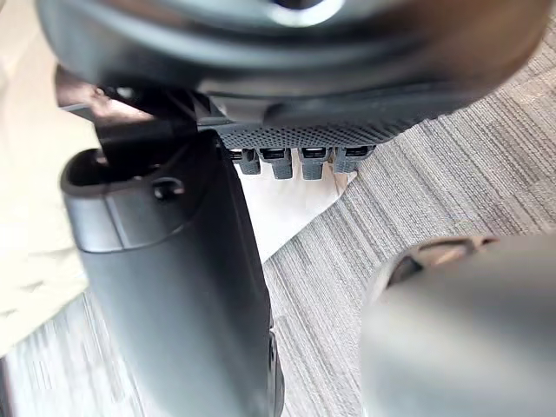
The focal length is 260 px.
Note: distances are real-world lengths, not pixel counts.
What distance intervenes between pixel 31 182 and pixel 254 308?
56.1cm

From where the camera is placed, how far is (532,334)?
3.38 inches

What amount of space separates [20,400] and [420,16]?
1799mm

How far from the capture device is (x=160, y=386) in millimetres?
62

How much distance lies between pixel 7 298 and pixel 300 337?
789 mm

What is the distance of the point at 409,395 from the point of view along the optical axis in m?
0.104

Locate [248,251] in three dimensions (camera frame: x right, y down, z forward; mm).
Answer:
(-10, 11, 69)

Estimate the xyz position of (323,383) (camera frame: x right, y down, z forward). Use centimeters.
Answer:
(8.1, 37.1, 56.7)

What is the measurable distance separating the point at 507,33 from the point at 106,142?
7.6cm

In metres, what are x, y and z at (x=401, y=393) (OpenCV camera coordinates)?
(0.047, 0.074, 0.107)

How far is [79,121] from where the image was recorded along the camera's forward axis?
1.285 feet

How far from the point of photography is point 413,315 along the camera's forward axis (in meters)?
0.116

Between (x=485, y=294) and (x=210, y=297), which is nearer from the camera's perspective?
(x=210, y=297)

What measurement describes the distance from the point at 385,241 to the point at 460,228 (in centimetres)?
13.1

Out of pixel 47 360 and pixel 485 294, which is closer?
pixel 485 294

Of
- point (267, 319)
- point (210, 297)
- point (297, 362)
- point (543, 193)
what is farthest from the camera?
point (297, 362)

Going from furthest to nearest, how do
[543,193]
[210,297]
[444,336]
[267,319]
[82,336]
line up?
[82,336], [543,193], [444,336], [267,319], [210,297]

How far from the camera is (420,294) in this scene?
0.121m

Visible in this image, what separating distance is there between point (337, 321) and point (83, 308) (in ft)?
3.043

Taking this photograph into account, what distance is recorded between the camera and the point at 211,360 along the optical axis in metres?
0.061

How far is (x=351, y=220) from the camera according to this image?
1.875ft

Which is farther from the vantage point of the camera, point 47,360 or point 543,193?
point 47,360

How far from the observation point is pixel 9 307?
72.9cm
